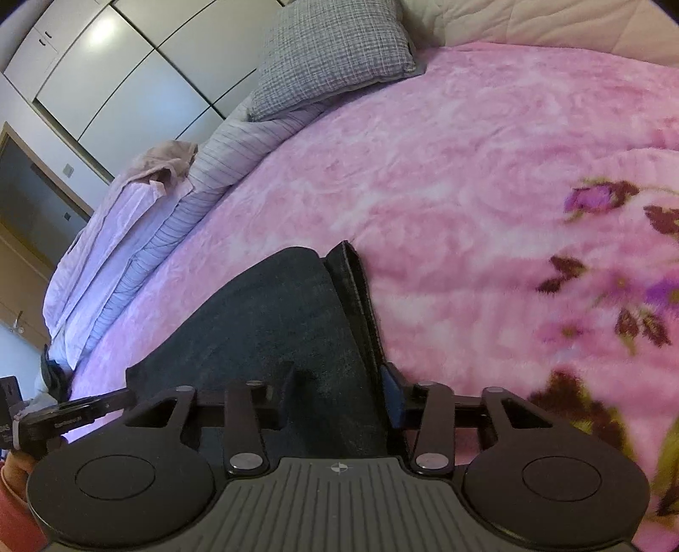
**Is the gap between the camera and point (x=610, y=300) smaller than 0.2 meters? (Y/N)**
Y

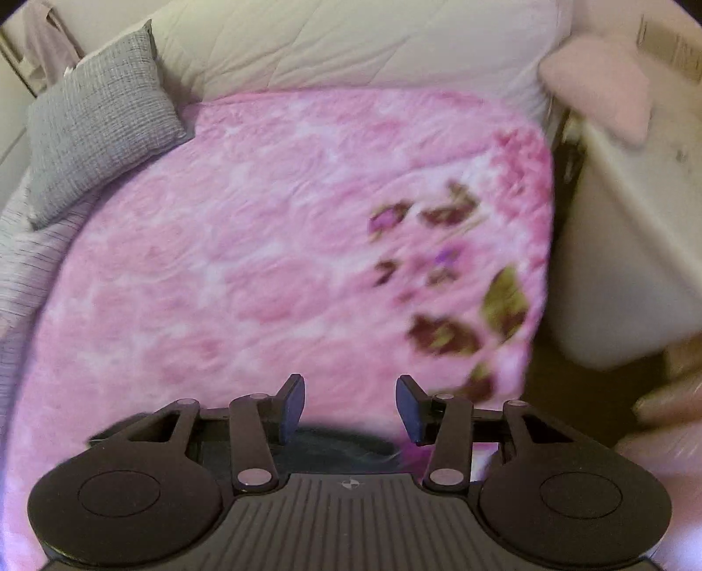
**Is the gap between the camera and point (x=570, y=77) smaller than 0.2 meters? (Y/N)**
N

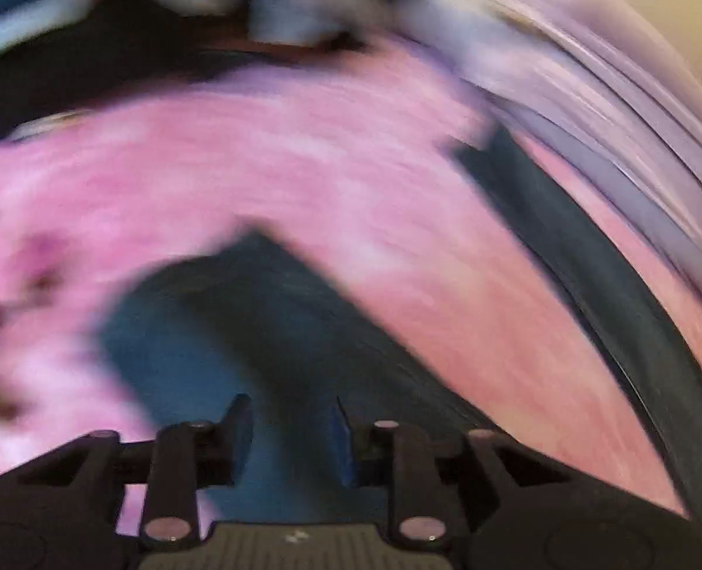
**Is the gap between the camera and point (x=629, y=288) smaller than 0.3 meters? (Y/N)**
N

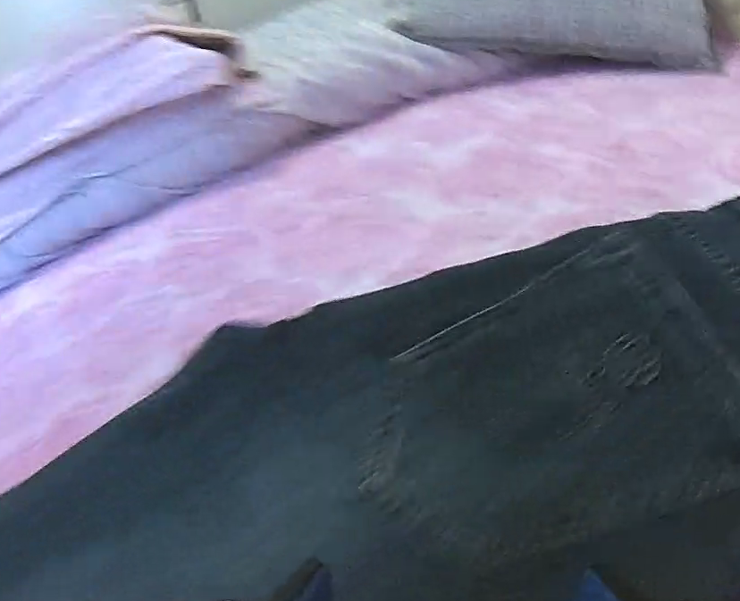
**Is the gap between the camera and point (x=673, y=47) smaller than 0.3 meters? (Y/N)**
N

